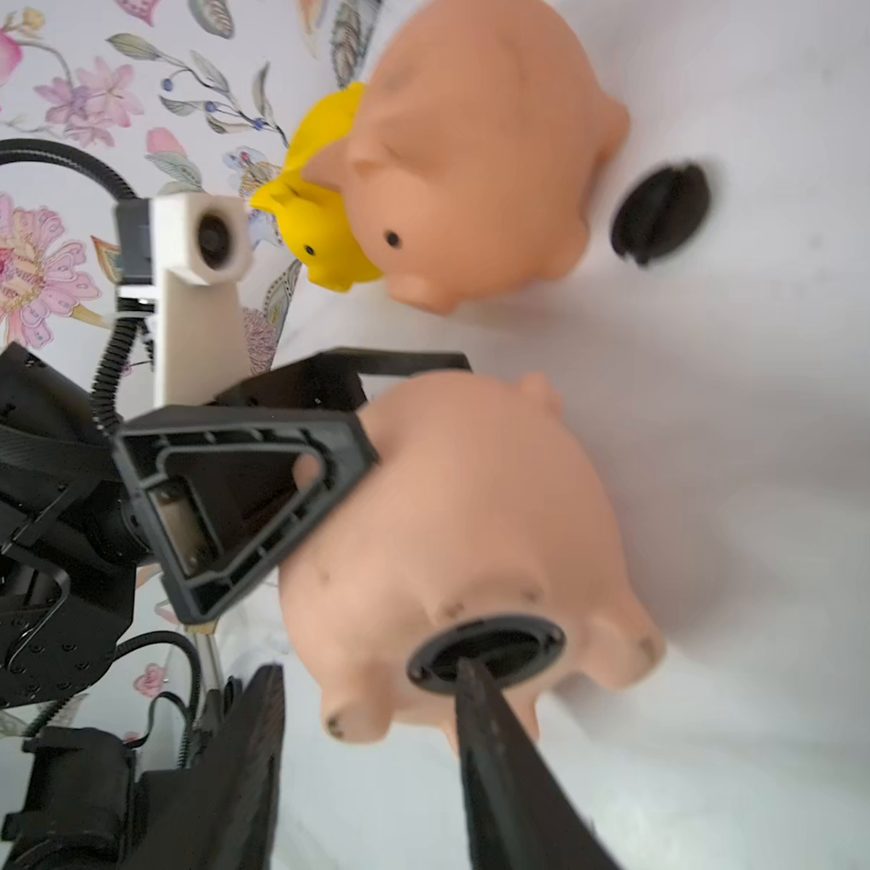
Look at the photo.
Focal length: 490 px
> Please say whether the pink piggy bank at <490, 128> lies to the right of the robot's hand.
yes
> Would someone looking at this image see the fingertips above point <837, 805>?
Yes.
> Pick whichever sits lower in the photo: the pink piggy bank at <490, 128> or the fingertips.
The fingertips are lower in the photo.
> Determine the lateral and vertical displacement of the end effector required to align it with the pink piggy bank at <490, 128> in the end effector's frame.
Shift 0.042 m right and 0.096 m up.
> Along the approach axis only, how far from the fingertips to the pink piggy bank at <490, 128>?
I'd say 0.129 m.
